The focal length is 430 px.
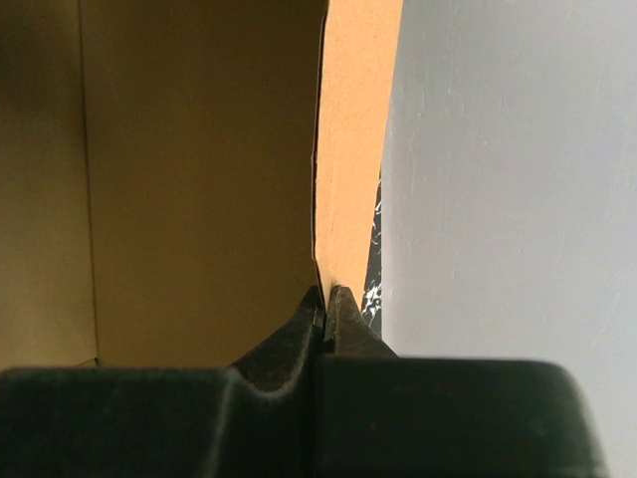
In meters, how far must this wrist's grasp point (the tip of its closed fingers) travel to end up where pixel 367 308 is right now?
0.516

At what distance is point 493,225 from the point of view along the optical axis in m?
0.557

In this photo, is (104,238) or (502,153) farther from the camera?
(502,153)

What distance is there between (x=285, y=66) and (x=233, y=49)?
27mm

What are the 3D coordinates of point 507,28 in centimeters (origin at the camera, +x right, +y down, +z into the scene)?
(20.4, -22.7, 45.1)

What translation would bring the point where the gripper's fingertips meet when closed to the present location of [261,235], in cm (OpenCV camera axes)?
(-2.7, -2.1, 3.6)

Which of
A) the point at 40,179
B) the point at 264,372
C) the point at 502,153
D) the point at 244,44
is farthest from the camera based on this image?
the point at 502,153

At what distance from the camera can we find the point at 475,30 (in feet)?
1.538

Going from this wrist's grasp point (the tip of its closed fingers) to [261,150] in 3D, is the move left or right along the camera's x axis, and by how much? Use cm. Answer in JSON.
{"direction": "left", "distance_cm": 2.6}

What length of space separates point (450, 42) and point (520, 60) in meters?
0.081

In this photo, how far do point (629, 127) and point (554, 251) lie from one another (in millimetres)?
168

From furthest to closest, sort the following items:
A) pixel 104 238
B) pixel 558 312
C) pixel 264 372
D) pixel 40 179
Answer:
pixel 558 312
pixel 104 238
pixel 40 179
pixel 264 372

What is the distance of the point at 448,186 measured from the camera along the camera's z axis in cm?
56.5

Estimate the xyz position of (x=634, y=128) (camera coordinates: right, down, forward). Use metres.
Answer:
(0.332, -0.116, 0.427)

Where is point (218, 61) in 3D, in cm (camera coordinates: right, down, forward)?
(-4.1, -7.3, 18.1)

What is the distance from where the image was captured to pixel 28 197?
0.229 m

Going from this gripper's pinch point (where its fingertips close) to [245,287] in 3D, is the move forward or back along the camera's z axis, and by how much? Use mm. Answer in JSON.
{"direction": "forward", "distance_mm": 47}

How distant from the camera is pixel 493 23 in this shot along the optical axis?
45.6 centimetres

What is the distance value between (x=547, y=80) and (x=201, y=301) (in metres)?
0.438

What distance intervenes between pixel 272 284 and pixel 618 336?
545 millimetres

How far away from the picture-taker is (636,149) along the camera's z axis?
433 mm

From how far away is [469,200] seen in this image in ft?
1.831

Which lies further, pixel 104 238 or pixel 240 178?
pixel 104 238

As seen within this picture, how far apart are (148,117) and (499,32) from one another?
406 mm

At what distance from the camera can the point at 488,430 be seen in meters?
0.029

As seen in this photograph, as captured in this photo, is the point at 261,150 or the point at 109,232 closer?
the point at 261,150

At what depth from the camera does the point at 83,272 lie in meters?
0.261
